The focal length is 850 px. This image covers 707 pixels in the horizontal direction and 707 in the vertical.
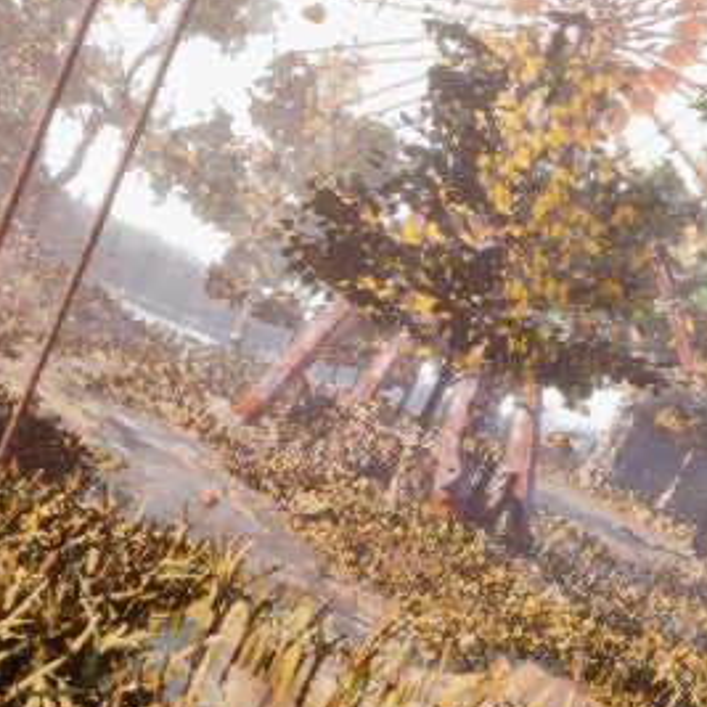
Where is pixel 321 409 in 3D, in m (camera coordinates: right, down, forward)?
(-2.10, 3.54, 50.06)

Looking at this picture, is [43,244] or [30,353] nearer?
[30,353]

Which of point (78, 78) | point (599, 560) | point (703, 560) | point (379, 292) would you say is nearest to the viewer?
point (379, 292)

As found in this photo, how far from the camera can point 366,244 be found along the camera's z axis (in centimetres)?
3543

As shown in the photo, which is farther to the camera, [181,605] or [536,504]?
[536,504]

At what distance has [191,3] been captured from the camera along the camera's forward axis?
13.0m

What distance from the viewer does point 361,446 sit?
152 feet

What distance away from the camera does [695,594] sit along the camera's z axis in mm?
55977

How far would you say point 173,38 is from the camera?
42.5 feet

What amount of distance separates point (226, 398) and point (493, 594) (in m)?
34.9

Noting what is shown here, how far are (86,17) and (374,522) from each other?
74.6 feet

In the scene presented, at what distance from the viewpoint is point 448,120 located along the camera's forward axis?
3608 centimetres

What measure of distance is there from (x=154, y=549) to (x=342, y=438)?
1452 inches

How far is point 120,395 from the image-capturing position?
38890 millimetres

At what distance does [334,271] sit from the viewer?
31.4 m

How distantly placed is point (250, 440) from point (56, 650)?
36023 mm

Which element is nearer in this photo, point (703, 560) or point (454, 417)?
point (454, 417)

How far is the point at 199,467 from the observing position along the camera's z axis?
3200cm

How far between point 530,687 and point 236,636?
32.1 ft

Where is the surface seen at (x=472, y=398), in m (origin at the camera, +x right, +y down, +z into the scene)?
(5.67, 2.48, 42.65)

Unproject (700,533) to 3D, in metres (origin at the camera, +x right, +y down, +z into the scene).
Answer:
(28.11, 15.26, 71.48)

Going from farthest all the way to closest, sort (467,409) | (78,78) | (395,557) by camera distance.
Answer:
(78,78)
(467,409)
(395,557)

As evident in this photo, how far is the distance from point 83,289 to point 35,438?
47.4m
